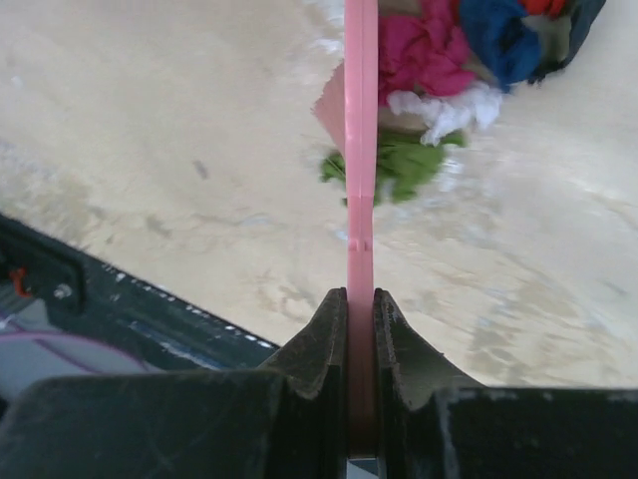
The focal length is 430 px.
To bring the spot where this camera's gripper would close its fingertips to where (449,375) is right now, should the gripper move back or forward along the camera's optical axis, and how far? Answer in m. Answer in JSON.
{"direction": "back", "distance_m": 0.070}

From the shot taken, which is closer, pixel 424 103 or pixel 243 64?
pixel 424 103

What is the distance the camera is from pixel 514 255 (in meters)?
0.254

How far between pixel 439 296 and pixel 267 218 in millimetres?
132

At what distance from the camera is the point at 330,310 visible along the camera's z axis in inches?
4.76

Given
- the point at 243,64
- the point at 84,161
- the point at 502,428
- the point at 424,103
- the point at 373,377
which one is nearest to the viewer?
the point at 502,428

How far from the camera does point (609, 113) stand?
19.5 centimetres

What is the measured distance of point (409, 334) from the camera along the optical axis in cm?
10.1

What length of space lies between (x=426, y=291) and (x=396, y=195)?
0.077 metres

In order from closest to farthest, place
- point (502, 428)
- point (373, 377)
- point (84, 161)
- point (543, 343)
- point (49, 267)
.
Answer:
point (502, 428)
point (373, 377)
point (543, 343)
point (84, 161)
point (49, 267)

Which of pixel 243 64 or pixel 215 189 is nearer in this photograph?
pixel 243 64

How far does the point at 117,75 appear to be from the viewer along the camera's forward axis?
29.3cm

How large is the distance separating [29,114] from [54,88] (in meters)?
0.040

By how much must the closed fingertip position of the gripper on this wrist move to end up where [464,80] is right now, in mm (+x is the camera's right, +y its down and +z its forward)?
(59, -108, 65)

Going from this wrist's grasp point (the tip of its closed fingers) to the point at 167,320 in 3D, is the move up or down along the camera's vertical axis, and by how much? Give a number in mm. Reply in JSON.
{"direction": "down", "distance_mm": 48}

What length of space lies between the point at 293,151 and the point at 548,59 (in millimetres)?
150

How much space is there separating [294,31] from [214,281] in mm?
212

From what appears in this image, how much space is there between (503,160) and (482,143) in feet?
0.049

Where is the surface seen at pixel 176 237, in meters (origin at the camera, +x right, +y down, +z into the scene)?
(-0.111, -0.002, 0.356)

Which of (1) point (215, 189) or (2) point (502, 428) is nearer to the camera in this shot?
(2) point (502, 428)

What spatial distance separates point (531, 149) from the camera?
21.8cm

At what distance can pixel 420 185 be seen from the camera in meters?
0.253

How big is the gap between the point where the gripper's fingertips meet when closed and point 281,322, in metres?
0.228

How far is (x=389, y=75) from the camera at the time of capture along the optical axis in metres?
0.223

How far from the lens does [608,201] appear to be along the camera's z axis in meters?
0.216

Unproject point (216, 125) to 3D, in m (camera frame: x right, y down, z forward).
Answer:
(-0.064, -0.073, 0.285)

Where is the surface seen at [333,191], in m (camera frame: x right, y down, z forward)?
(0.010, -0.031, 0.279)
